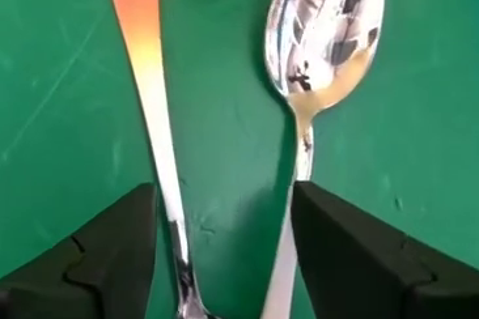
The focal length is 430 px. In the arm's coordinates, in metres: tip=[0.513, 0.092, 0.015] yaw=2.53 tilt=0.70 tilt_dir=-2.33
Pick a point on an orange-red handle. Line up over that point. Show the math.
Orange-red handle: pixel (141, 55)
Going straight down, the gripper lands at: (218, 207)
Error right in the image ~ -0.023 m
Error up in the image ~ 0.043 m
Image right, in the arm's axes = (cos(yaw), sin(yaw)) = (cos(2.53), sin(2.53)) = (-0.819, 0.574)
Image up, in the arm's axes = (-sin(yaw), cos(yaw)) = (-0.574, -0.819)
Move = error right * image right + error up * image up = -0.023 * (-0.819, 0.574) + 0.043 * (-0.574, -0.819) = (-0.006, -0.048) m
New position = tip + move = (0.513, 0.092) + (-0.006, -0.048) = (0.507, 0.044) m
Length of the move = sqrt((-0.006)**2 + (-0.048)**2) = 0.048 m
Lined up before the move (within 0.02 m)? 0.048 >= 0.02, so no
